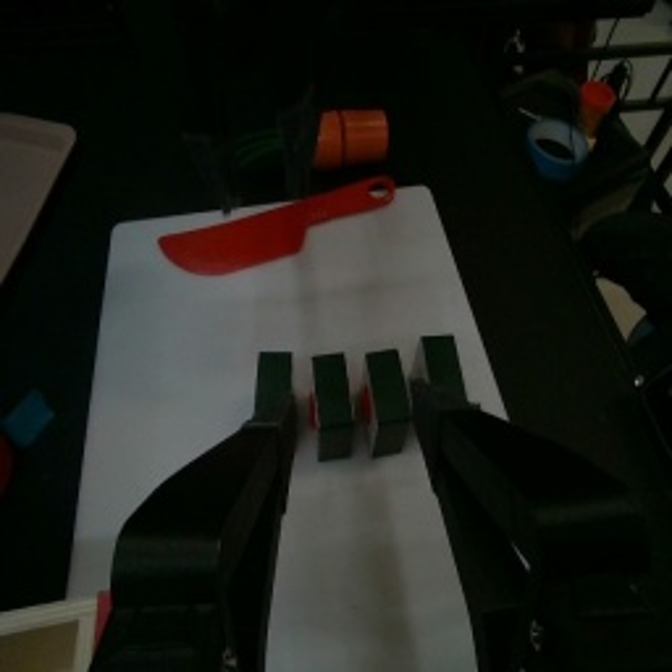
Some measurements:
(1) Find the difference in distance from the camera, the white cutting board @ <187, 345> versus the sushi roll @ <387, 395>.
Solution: 2.0 in
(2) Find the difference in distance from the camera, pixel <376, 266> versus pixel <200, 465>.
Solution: 8.4 in
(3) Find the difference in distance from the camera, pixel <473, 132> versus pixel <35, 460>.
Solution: 6.1 in
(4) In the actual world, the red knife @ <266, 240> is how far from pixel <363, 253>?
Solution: 2.9 in
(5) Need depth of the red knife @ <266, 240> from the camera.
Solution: 12.1 in
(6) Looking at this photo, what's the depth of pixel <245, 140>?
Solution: 13.9 in
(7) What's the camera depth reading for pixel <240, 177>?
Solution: 13.5 in
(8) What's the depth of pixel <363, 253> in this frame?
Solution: 12.2 in
